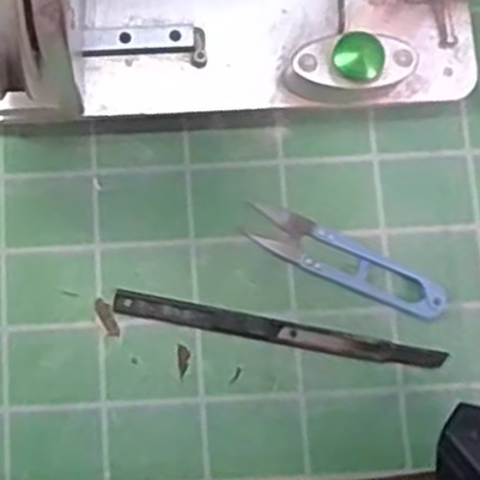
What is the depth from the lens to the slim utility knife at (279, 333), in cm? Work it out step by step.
Edges: (111, 300), (443, 363)
True size parallel to the image plane ~ 16.6 cm
Size in pixels = sqrt((443 - 111)**2 + (363 - 300)**2) = 338 px
Focal length ~ 850 px
Depth = focal length * true size / size in pixels = 850 * 16.6 / 338 = 41.7 cm
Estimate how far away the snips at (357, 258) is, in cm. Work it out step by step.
Edges: (251, 206), (447, 299)
True size parallel to the image plane ~ 10.7 cm
Size in pixels = sqrt((447 - 251)**2 + (299 - 206)**2) = 217 px
Depth = focal length * true size / size in pixels = 850 * 10.7 / 217 = 41.9 cm
